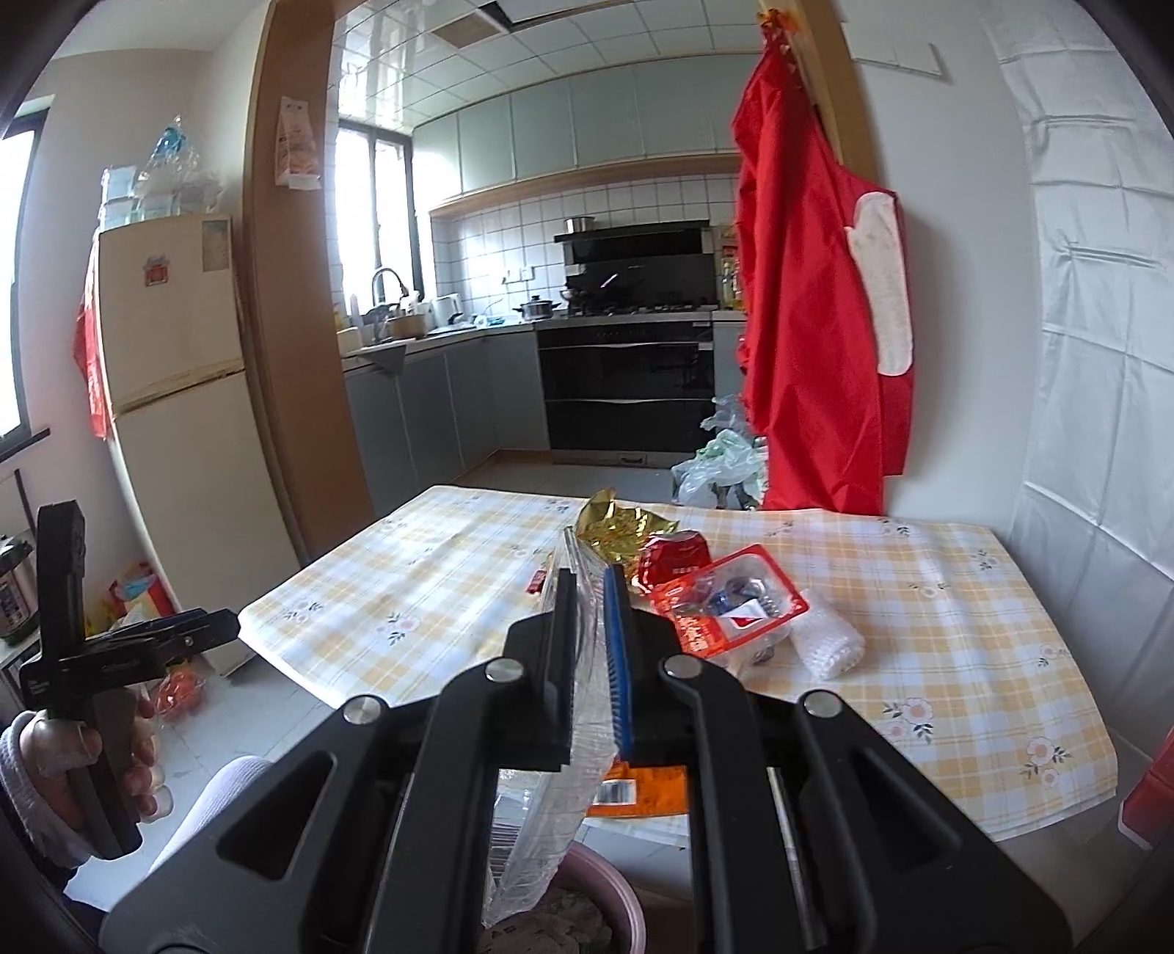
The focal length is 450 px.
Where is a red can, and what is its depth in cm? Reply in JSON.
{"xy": [670, 555], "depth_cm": 54.2}
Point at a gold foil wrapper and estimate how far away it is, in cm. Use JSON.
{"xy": [609, 528], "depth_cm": 59.6}
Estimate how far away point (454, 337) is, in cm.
209.0
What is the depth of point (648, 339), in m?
2.106
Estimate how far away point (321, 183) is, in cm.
106.8
